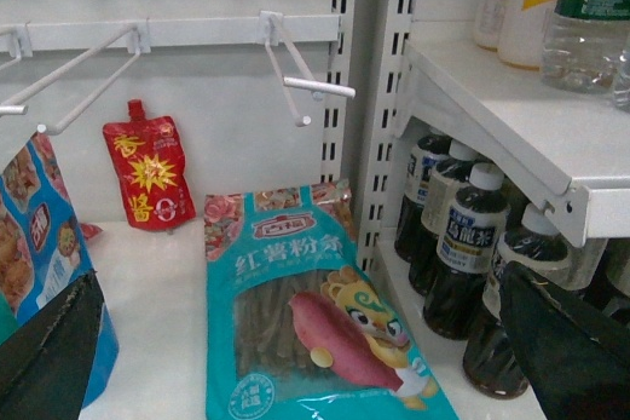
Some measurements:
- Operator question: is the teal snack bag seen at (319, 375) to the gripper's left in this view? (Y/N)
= N
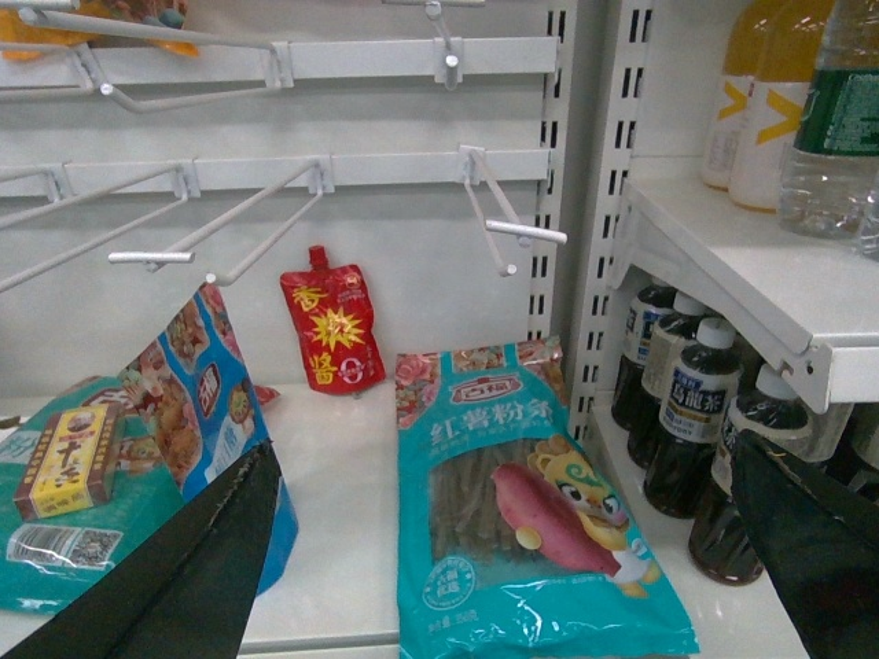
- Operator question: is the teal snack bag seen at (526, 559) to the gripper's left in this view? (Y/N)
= N
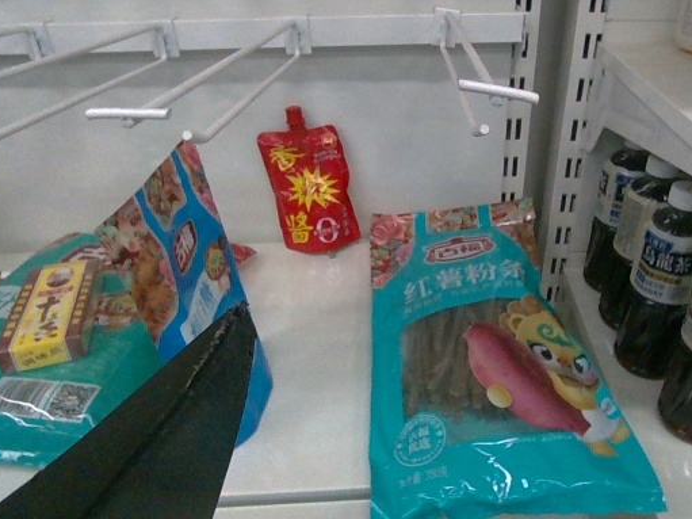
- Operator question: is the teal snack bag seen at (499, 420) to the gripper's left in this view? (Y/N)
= N
